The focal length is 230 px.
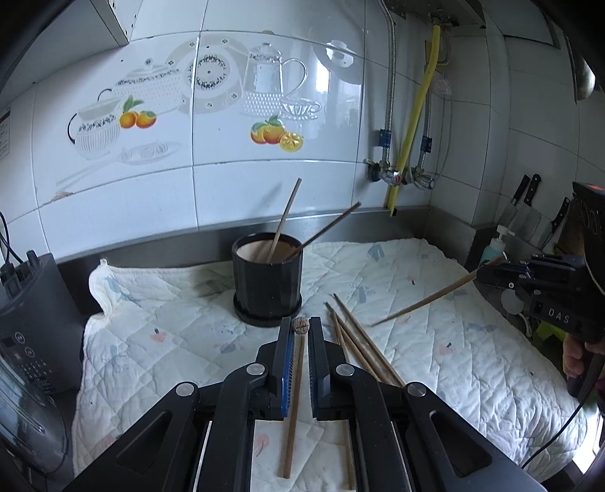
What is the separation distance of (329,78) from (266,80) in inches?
5.09

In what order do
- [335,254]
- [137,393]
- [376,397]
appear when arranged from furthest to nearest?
[335,254] → [137,393] → [376,397]

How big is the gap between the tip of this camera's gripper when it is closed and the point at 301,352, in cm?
18.7

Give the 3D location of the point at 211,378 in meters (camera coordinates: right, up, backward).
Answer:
(-0.116, -0.147, -0.253)

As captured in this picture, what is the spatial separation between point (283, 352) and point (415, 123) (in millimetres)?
551

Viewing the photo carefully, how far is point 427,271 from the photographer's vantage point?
0.50 metres

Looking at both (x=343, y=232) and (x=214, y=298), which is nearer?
(x=214, y=298)

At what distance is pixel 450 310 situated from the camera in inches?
15.33

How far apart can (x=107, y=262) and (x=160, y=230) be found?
11.7 cm

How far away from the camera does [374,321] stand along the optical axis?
1.204 ft

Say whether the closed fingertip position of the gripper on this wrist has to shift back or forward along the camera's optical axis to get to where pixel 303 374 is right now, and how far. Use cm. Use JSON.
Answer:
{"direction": "forward", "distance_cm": 14.1}

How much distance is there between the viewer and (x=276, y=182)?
0.41 metres

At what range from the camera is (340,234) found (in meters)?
0.51

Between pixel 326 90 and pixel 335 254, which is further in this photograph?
pixel 335 254

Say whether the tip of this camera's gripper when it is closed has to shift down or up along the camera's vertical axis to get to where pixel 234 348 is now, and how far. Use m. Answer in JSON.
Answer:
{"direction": "down", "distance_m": 0.085}

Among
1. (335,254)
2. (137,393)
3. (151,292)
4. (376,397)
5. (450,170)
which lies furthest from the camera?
(450,170)

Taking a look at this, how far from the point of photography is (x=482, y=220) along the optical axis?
0.56m

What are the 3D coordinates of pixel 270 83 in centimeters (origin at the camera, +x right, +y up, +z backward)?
(-5.6, 30.9, -31.1)

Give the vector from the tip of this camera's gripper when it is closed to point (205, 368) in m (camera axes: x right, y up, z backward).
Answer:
(-0.128, -0.103, -0.135)

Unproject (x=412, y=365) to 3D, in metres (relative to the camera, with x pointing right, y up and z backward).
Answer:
(0.157, -0.147, -0.285)

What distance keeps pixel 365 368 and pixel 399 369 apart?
0.05 meters

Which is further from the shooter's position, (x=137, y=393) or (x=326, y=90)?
(x=326, y=90)

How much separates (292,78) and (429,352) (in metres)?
0.52

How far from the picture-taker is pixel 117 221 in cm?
30.2

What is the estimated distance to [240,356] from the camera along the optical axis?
0.29m

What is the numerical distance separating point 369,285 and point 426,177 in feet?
1.02

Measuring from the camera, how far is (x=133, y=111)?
230 millimetres
